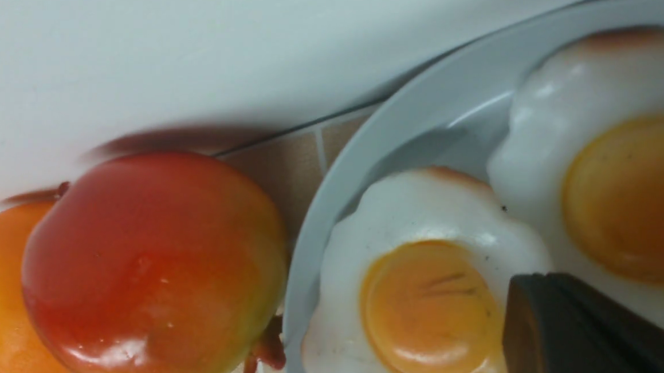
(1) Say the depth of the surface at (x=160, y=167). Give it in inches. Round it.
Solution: 6
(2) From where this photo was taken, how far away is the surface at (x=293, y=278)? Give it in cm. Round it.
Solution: 17
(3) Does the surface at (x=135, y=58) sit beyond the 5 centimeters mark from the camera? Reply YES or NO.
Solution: YES
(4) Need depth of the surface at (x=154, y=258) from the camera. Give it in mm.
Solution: 140
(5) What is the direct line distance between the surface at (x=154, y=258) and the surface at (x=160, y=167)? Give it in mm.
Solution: 28
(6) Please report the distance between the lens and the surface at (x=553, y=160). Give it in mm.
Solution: 123
